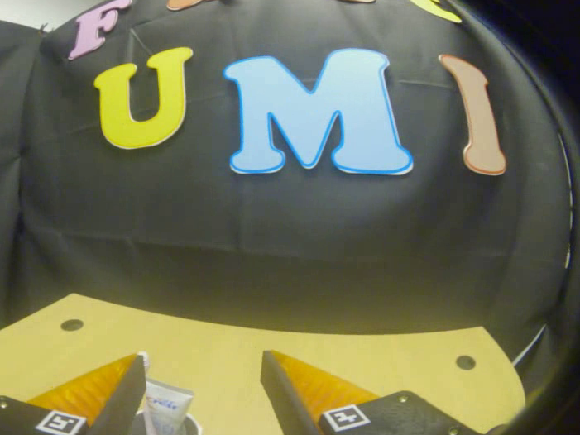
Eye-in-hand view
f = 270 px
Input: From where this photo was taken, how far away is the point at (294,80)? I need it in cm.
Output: Approx. 47.0 cm
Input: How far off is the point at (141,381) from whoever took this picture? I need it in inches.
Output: Approx. 4.0 in
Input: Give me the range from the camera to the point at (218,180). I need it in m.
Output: Approx. 0.515 m
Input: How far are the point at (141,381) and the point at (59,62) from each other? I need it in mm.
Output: Approx. 1051 mm
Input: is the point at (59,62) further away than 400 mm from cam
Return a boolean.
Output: True
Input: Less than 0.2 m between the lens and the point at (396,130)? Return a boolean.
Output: False
